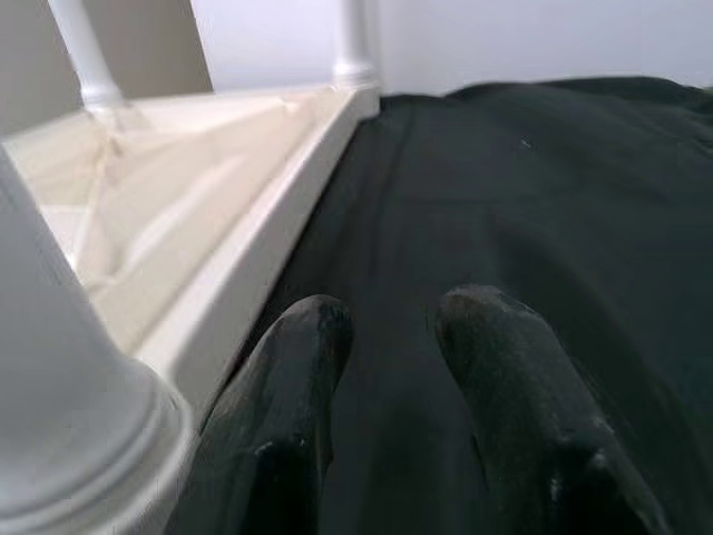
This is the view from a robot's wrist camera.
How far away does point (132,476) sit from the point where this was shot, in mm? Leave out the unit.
97
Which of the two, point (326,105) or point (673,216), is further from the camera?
point (326,105)
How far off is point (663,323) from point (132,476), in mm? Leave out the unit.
179
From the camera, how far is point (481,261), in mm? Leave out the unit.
222
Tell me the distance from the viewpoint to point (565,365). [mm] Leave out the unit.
66
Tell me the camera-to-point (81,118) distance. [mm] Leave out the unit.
533
